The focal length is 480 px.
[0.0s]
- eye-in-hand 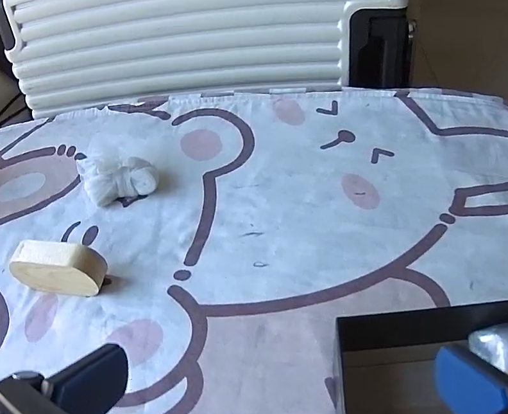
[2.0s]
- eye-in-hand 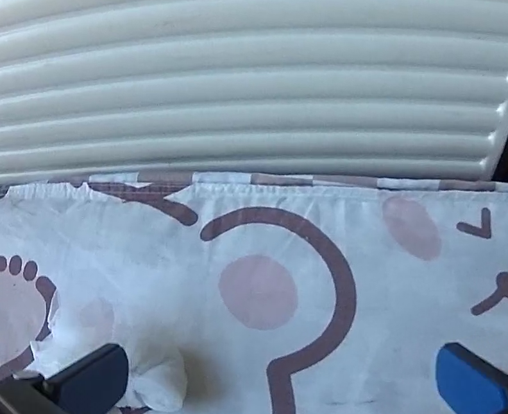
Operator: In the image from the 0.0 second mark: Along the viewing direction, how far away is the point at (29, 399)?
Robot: Approximately 7.5 cm
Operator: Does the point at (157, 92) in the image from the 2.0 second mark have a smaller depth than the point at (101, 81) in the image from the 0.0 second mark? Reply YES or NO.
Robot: YES
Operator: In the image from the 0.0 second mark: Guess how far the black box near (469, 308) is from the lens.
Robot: Approximately 25.8 cm
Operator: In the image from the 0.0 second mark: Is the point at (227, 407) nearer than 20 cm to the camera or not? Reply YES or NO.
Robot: NO
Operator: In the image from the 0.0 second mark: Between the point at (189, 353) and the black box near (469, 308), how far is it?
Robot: Approximately 19.8 cm
